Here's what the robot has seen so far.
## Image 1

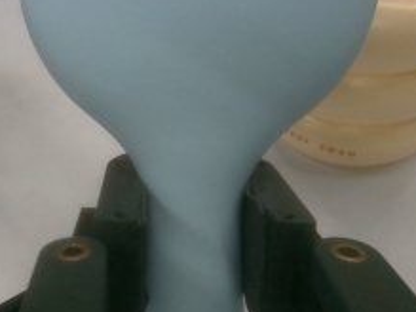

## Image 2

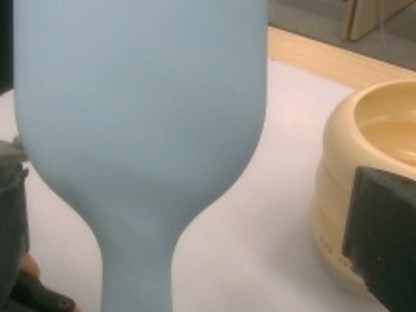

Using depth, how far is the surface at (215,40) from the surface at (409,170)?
14.1 centimeters
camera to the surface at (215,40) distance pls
10.2 centimeters
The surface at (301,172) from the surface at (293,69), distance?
15.6 centimeters
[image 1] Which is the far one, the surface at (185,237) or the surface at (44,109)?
The surface at (44,109)
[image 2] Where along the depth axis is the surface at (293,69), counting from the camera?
46.0 centimeters
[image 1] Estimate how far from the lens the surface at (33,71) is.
33.0 centimeters
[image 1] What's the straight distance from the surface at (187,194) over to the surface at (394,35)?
13.1 centimeters
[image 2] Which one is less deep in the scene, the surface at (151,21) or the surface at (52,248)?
The surface at (151,21)
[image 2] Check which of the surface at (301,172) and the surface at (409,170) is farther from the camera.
The surface at (301,172)
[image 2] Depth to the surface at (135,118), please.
10.0 centimeters
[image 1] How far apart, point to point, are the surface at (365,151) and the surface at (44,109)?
21.9 centimeters
